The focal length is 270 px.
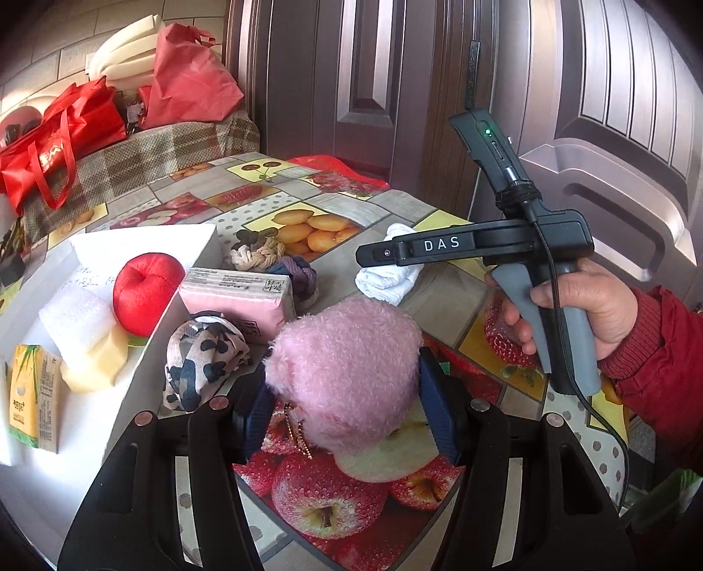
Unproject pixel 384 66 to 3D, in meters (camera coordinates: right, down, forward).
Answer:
(0.095, -0.582, 0.532)

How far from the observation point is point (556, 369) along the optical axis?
0.144 m

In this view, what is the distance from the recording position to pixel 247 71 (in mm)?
605

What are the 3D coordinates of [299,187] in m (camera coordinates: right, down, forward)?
(-0.079, -0.163, 0.415)

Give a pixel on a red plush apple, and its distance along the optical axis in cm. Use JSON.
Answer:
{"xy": [147, 290], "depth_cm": 14.9}

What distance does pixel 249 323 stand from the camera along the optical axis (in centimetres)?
15.6

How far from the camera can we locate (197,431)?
6.0 centimetres

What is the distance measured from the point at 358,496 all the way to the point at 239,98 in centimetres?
79.8

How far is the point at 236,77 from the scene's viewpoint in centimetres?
62.7

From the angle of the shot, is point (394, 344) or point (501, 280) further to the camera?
point (501, 280)

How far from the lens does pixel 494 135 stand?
0.131m

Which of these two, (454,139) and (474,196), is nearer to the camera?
(454,139)

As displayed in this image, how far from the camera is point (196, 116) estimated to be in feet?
1.666

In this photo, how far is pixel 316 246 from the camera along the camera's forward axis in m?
0.286

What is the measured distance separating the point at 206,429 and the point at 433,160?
52.8 cm

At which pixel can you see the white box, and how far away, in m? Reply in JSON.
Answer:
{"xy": [145, 352], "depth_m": 0.116}

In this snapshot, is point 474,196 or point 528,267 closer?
point 528,267

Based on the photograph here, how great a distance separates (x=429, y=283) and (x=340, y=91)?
0.725 meters

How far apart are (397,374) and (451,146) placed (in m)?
0.469

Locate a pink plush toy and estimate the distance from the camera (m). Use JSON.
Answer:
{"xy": [347, 369], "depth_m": 0.091}

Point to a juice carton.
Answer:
[33,400]
